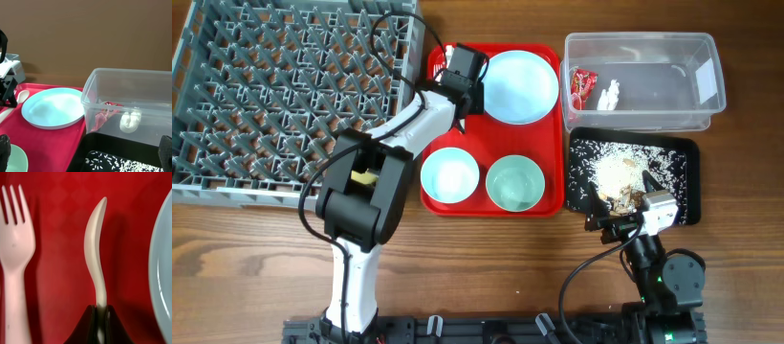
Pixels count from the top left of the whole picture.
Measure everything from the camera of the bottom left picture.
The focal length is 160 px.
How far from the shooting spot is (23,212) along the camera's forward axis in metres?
0.117

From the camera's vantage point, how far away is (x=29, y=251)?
11.1 cm

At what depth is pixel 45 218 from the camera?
0.386 feet

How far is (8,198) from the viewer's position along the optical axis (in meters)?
0.118

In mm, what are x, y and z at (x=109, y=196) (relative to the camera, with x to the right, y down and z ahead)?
(18, -47, 117)

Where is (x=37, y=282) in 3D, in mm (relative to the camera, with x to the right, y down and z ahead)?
(-34, 17, 113)

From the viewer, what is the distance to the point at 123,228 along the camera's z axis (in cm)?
11.3

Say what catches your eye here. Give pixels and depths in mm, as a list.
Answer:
- pale pink fork (15, 258): 110 mm
- cream plastic spoon (93, 243): 106 mm

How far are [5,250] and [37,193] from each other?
0.048 meters

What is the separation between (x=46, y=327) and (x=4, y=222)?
7.9cm

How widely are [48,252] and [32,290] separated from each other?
28 millimetres

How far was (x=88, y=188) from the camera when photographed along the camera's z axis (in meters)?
0.119

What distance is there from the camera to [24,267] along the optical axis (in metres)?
0.111

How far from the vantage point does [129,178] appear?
11.7 centimetres

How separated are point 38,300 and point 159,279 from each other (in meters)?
0.087
